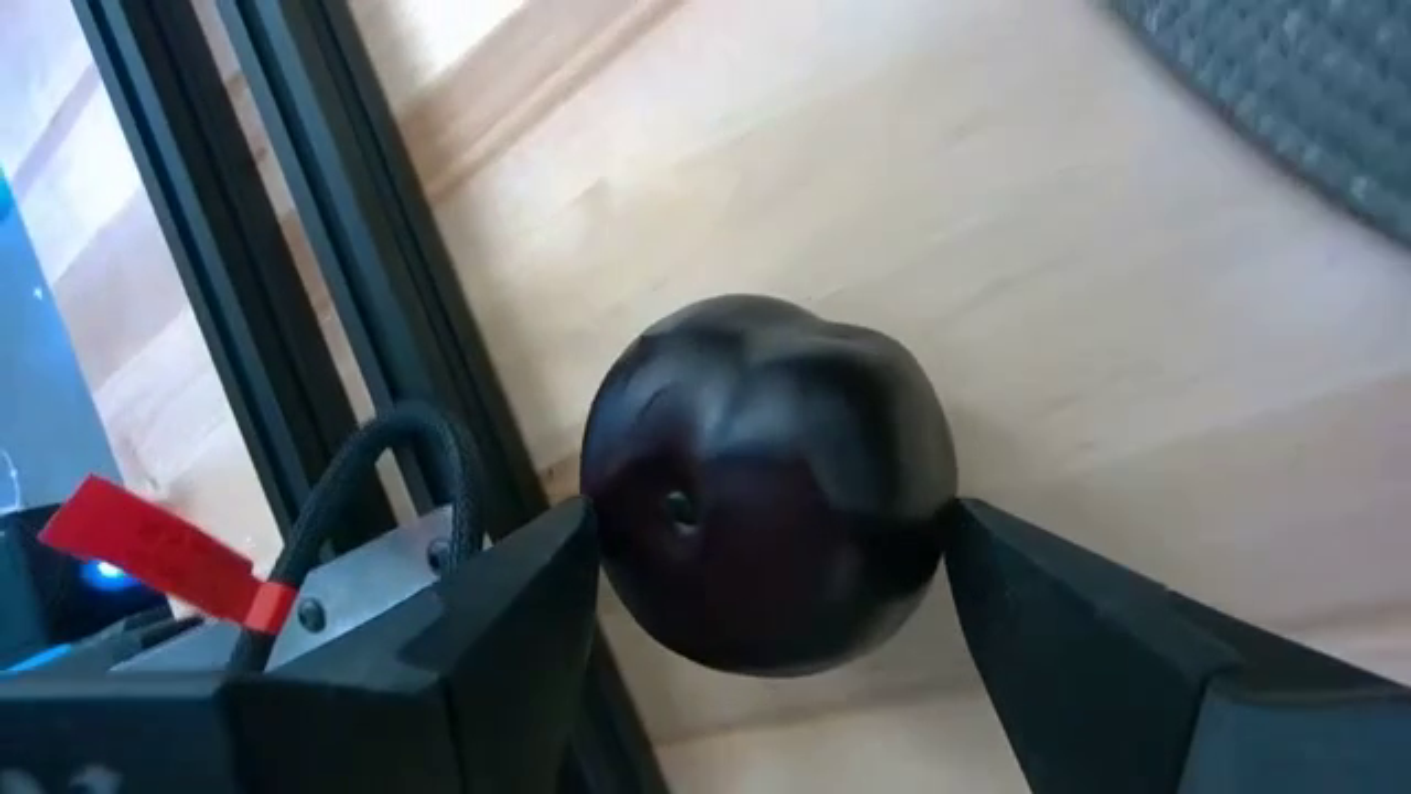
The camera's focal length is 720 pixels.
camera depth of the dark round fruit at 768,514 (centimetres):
9.2
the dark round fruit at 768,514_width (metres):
0.053
